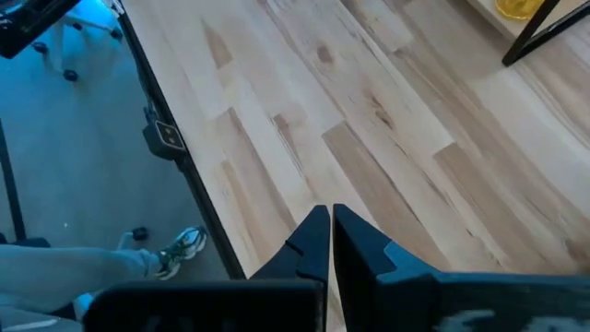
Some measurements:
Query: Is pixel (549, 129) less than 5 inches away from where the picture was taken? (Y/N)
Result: N
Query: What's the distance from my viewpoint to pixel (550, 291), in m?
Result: Looks like 0.035 meters.
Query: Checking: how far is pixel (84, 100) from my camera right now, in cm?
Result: It's roughly 175.6 centimeters from the lens.
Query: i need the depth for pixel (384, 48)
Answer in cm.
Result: Somewhere near 40.6 centimeters.
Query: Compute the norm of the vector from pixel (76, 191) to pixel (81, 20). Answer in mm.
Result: approx 1018 millimeters
